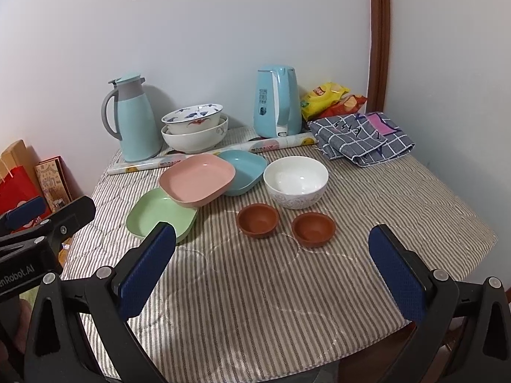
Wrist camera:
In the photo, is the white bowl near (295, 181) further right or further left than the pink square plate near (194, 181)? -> right
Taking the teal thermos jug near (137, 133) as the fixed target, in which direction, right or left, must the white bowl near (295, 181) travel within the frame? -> left
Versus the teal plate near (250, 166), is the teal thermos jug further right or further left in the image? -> left
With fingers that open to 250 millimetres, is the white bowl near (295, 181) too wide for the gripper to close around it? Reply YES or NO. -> NO
